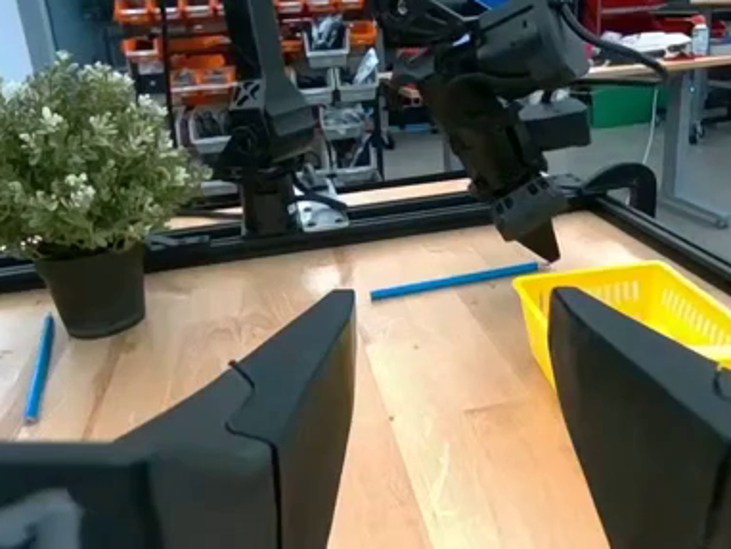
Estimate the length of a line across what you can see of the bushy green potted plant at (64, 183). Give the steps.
Physical size: about 15.2 cm
Opposite edges: (13, 255), (131, 90)
Size in pixels = sqrt((131 - 13)^2 + (255 - 90)^2) = 203 px
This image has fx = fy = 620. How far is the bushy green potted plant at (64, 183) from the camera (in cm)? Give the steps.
Depth = focal length * physical size / size in pixels = 620 * 15.2 / 203 = 46.4 cm
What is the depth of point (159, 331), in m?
0.518
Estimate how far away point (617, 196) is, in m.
0.726
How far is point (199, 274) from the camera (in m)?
0.628
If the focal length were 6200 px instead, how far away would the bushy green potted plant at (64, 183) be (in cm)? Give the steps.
Depth = focal length * physical size / size in pixels = 6200 * 15.2 / 203 = 464.2 cm
